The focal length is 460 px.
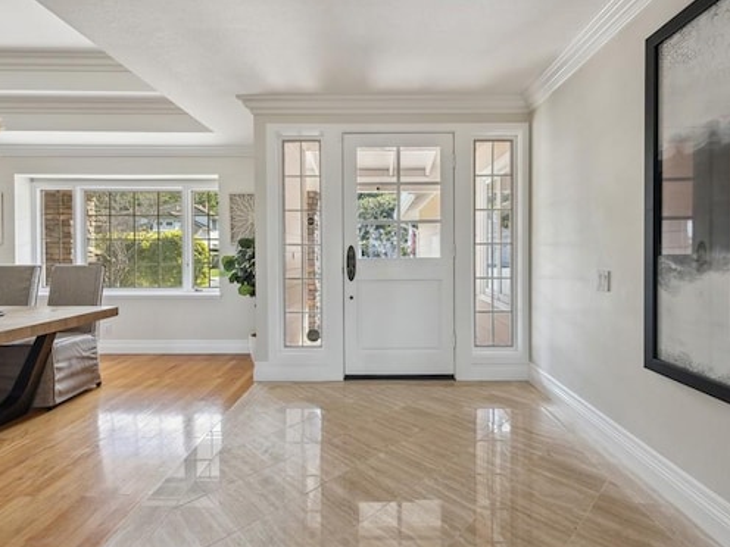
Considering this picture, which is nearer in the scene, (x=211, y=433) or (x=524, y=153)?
(x=211, y=433)

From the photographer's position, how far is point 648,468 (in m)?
2.16

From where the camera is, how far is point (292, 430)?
292 cm

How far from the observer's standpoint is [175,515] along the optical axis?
198 cm

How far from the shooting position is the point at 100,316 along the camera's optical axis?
363 centimetres

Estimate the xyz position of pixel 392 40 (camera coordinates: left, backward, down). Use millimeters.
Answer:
(-166, -2711, -1393)

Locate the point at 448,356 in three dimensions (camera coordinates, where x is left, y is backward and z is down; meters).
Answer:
(-0.73, -4.01, 0.72)

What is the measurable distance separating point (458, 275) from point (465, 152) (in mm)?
1059

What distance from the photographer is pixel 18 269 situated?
4.07 m

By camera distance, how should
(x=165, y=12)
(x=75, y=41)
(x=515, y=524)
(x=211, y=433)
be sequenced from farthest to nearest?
(x=75, y=41) → (x=211, y=433) → (x=165, y=12) → (x=515, y=524)

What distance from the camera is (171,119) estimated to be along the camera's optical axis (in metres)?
4.54

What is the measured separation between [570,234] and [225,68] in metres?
2.60

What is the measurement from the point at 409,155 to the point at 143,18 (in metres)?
2.18

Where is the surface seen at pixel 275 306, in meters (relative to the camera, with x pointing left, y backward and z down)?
(0.76, -3.99, 0.28)

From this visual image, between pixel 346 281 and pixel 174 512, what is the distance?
230cm

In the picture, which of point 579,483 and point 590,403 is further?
point 590,403

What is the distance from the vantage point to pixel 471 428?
114 inches

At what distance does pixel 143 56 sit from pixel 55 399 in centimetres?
255

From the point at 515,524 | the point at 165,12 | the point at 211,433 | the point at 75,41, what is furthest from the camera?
the point at 75,41

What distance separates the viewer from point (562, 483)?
2196 millimetres

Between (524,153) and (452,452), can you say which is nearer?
(452,452)

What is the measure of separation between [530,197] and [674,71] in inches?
76.2

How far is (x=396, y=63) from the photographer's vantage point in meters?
3.07
